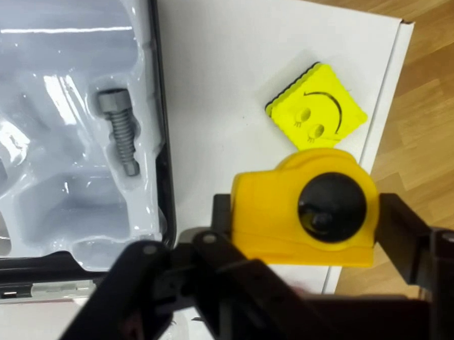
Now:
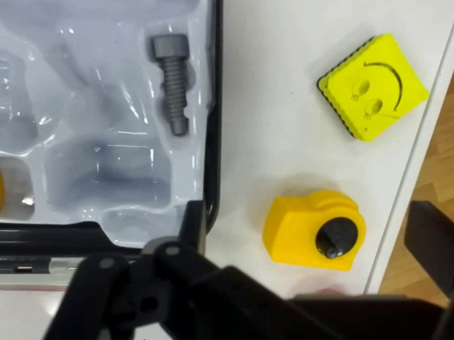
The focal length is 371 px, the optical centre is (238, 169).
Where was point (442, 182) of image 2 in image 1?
[407, 171]
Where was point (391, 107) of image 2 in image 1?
[333, 130]
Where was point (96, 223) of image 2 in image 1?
[68, 252]
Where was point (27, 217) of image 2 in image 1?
[5, 252]
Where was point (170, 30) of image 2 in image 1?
[113, 83]
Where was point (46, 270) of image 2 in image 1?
[28, 294]
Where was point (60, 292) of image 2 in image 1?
[49, 302]
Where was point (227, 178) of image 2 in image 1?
[189, 197]
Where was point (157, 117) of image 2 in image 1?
[110, 161]
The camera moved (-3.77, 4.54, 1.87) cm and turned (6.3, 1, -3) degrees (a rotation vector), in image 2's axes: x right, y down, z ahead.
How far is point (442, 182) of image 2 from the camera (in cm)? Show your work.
Match in image 1: (407, 171)
Lens distortion: small
Corrected for the turn = (407, 171) rotated by (-6.3, -1, 3) degrees = (399, 221)
Disparity in x = 399 - 442 = -43 px
Pixels from centre = 399 - 238 = 161 px
Depth = (focal length * move right - pixels from centre * move ahead) / disparity = (371 * (-3.77) - 161 * 1.87) / (-43) = (-1398.67 - 301.07) / (-43) = -1699.74 / (-43) = 39.5 cm
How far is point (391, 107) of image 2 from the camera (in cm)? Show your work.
Match in image 1: (333, 130)
Lens distortion: small
Corrected for the turn = (333, 130) rotated by (-6.3, -1, 3) degrees = (327, 176)
Disparity in y = 176 - 107 = 69 px
Pixels from centre = 176 - 169 = 7 px
Depth = (focal length * move down - pixels from centre * move ahead) / disparity = (371 * 4.54 - 7 * 1.87) / 69 = (1684.34 - 13.09) / 69 = 1671.25 / 69 = 24.2 cm
